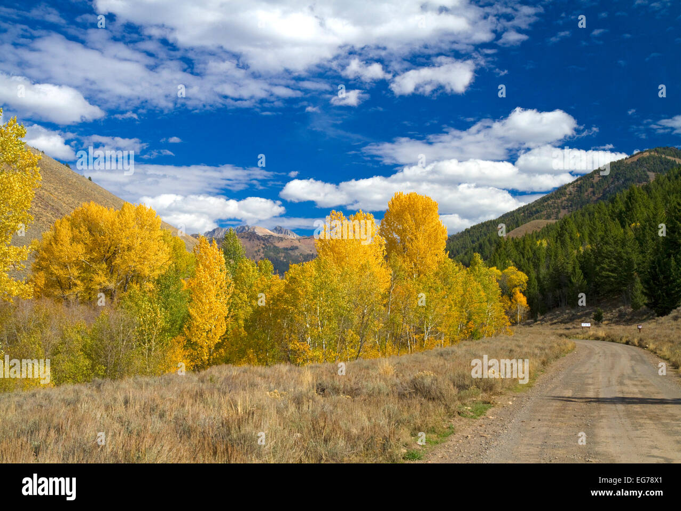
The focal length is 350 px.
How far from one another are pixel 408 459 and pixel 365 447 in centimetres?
95

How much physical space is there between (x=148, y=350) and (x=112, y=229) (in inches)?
538

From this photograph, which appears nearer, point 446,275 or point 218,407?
point 218,407

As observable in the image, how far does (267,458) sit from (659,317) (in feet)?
239

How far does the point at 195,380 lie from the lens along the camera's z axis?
48.1ft

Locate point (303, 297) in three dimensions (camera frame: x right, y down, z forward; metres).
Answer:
(-2.67, 3.09, 25.78)

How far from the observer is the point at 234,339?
32.2 metres

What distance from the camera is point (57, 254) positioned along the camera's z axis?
32.4 m

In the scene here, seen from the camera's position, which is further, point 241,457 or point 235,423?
point 235,423

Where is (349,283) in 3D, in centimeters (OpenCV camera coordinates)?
(64, 205, 2632)

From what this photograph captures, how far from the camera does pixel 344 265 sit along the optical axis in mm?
28483

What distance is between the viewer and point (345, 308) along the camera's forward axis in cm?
2512

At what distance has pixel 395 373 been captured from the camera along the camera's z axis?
15298 mm

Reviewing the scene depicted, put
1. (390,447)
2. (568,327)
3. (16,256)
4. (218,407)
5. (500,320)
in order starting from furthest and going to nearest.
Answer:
(568,327), (500,320), (16,256), (218,407), (390,447)

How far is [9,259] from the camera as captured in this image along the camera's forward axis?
15.5 m

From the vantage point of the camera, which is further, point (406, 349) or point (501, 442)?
point (406, 349)

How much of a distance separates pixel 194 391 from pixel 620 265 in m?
91.2

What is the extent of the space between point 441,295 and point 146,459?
2872cm

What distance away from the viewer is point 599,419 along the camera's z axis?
33.1 feet

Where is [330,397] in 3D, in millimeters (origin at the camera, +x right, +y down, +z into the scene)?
(-302, 4488, 11180)

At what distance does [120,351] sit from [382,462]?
92.1 ft

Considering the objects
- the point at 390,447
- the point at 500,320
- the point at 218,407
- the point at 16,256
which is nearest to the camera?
the point at 390,447

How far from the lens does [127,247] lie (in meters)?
36.5
